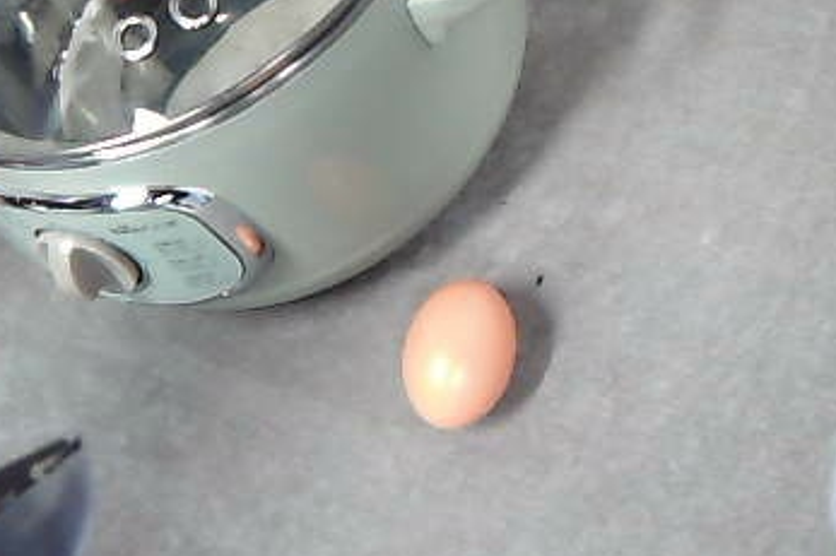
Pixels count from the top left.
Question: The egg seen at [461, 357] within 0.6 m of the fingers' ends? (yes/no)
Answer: Yes

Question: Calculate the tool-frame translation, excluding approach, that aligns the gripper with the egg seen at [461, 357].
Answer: Left: 0.009 m and down: 0.105 m

